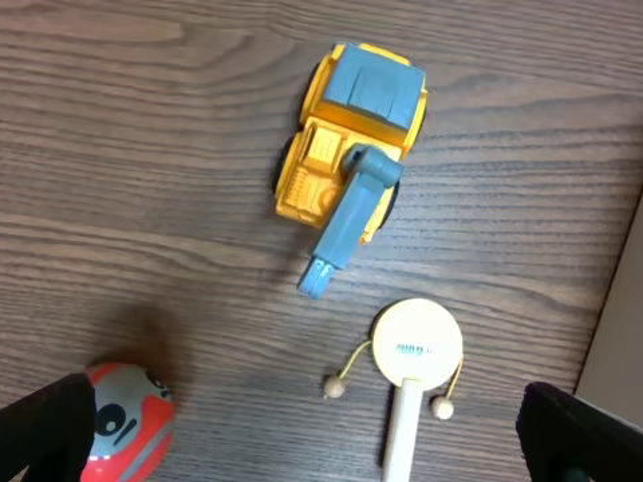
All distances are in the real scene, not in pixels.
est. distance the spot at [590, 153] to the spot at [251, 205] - 205mm
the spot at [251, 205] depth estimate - 248mm
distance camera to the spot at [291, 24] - 254mm
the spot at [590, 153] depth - 264mm
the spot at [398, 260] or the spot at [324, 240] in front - The spot at [324, 240]
